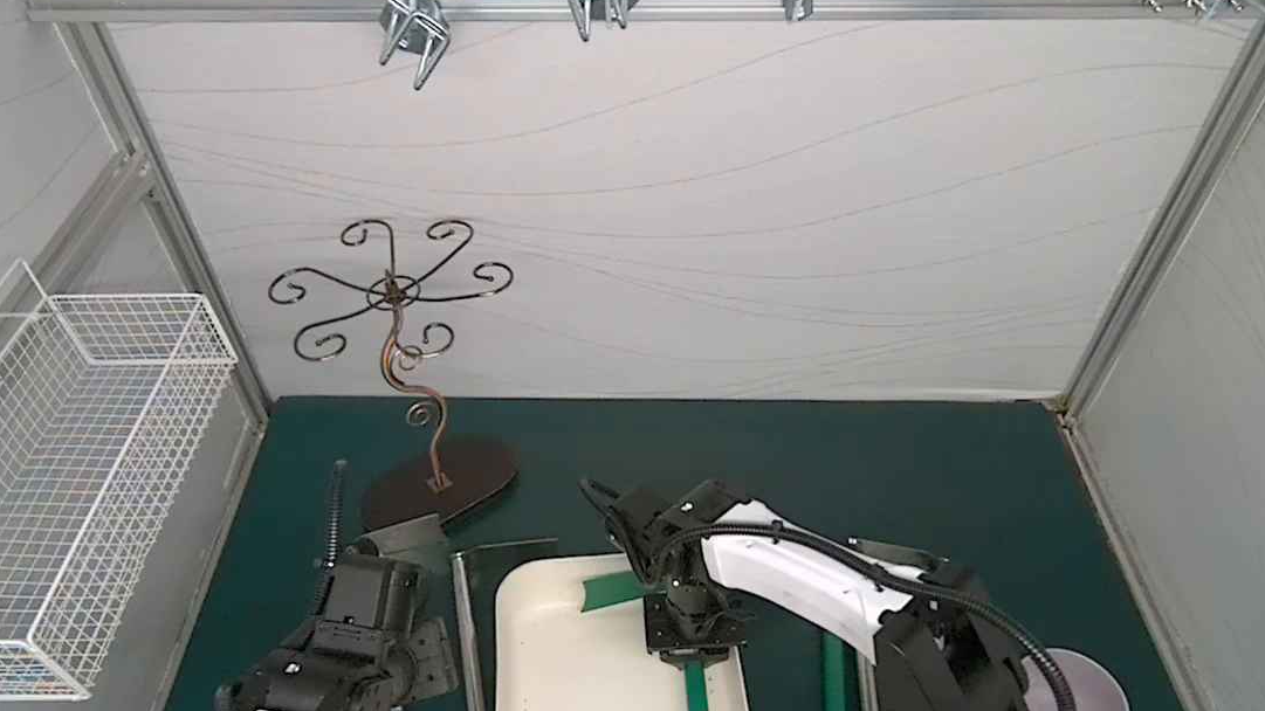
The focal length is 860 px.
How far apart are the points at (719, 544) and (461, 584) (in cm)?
44.1
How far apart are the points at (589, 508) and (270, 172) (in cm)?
56.2
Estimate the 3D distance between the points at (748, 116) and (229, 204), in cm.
60.9
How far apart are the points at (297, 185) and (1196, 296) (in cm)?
107.0
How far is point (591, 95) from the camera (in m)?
0.927
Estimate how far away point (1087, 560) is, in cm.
108.3
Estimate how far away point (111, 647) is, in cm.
63.6
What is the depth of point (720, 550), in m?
0.686
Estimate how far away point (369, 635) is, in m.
0.619
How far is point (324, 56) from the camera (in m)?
0.880
